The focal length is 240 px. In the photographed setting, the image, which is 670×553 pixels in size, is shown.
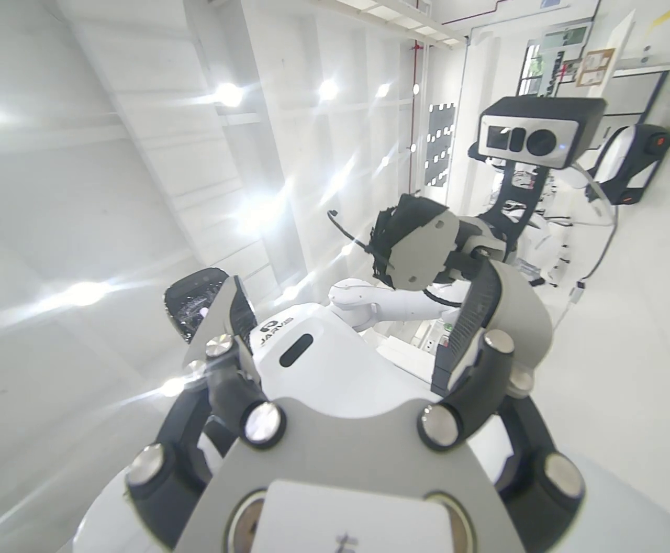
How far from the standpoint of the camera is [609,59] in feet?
5.583

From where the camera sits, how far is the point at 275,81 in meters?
4.331

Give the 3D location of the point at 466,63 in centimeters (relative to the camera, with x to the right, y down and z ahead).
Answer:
(286.4, -500.6, 599.5)

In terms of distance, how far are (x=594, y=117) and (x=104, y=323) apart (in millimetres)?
5065

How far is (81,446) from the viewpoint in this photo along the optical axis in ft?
10.838

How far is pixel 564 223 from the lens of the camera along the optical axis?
3718mm

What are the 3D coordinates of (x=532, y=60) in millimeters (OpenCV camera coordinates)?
(3859, -4321, 5090)

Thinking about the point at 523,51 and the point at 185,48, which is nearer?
the point at 185,48

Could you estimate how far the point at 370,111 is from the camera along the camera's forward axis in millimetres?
6021

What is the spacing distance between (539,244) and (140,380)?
5.358 m

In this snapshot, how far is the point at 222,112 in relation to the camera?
3983mm

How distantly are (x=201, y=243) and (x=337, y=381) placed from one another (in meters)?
4.689

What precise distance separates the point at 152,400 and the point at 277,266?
306.1 cm

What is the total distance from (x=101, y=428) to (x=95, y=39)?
5.316 metres

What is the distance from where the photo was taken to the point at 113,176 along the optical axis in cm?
322.0

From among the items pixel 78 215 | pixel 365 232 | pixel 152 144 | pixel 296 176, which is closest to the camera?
pixel 78 215

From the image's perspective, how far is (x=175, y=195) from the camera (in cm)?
375.4

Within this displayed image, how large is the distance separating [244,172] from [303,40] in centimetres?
280.5

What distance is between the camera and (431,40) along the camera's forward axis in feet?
20.230

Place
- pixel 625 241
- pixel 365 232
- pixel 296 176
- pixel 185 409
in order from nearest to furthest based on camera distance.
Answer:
pixel 185 409, pixel 625 241, pixel 296 176, pixel 365 232

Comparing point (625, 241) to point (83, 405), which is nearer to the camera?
point (625, 241)

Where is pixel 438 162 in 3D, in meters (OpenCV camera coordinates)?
(2.664, -3.073, 7.435)
